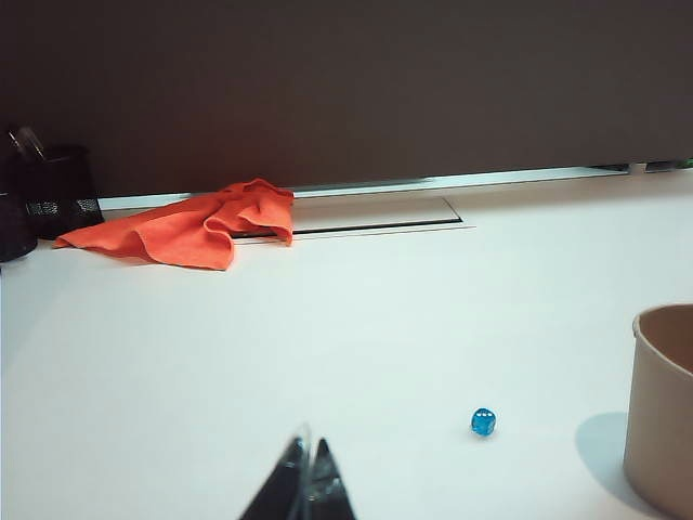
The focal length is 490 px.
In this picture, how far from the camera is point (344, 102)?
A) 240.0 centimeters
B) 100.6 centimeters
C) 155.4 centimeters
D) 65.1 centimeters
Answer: D)
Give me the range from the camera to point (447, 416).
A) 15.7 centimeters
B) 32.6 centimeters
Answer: B)
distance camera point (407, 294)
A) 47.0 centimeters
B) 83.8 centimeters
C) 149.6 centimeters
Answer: A)
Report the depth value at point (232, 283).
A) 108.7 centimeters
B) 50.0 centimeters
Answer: B)
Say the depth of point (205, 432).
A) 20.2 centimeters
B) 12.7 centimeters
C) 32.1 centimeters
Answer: C)
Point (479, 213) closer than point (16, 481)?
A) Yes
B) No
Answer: B)
